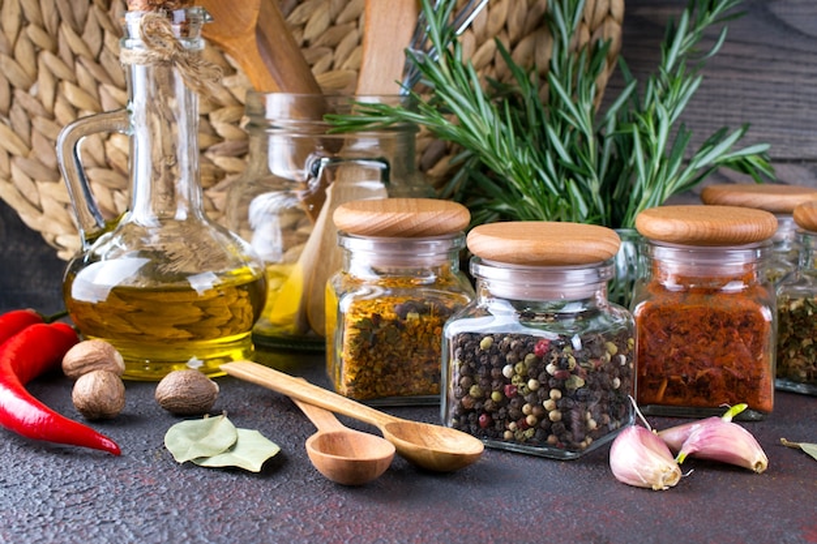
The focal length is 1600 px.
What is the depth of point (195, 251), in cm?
75.9
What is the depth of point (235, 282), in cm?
76.1
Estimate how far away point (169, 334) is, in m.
0.748
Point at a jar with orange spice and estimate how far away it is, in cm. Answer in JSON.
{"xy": [706, 312], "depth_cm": 68.8}
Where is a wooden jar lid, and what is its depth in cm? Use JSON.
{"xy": [543, 243], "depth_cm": 63.9}
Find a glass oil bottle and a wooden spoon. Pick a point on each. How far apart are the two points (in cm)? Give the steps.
Glass oil bottle: at (162, 226), depth ≈ 76.5 cm
Wooden spoon: at (393, 429), depth ≈ 65.6 cm
Gap in the image plane ≈ 14.1 cm
Depth gap = 76.5 - 65.6 = 10.9 cm
Distance = sqrt(gap in the image plane^2 + depth gap^2) = sqrt(14.1^2 + 10.9^2) = 17.8 cm
